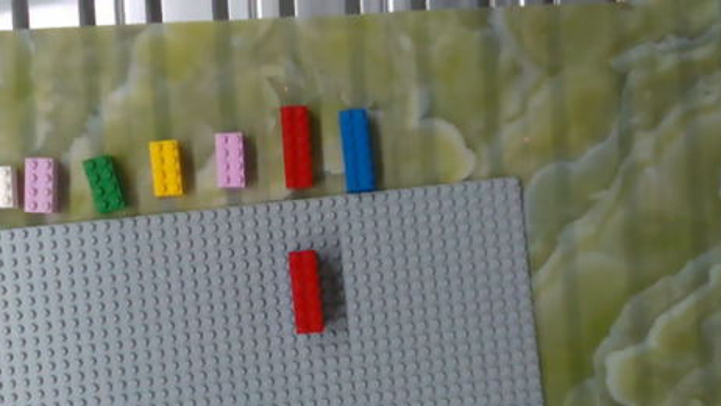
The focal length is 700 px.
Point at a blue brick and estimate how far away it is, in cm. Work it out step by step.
Location: (359, 164)
Opposite edges: (352, 109), (361, 191)
Size in the image = √((361 − 352)² + (191 − 109)²) = 82 px
Real size ≈ 4.9 cm
Distance = focal length × real size / size in the image = 700 × 4.9 / 82 = 41.8 cm
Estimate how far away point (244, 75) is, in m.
0.426
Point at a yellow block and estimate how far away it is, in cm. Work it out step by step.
Location: (164, 150)
Opposite edges: (163, 140), (169, 195)
Size in the image = √((169 − 163)² + (195 − 140)²) = 55 px
Real size ≈ 3.2 cm
Distance = focal length × real size / size in the image = 700 × 3.2 / 55 = 40.7 cm
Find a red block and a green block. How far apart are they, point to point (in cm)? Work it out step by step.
Red block: at (303, 259), depth ≈ 40.8 cm
Green block: at (99, 166), depth ≈ 41.3 cm
Gap in the image plane ≈ 13.2 cm
Depth gap = 41.3 − 40.8 = 0.5 cm
Straight-line distance = √(gap in the image plane² + depth gap²) = √(13.2² + 0.5²) = 13.2 cm
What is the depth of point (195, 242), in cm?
42.1
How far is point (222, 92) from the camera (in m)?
0.425
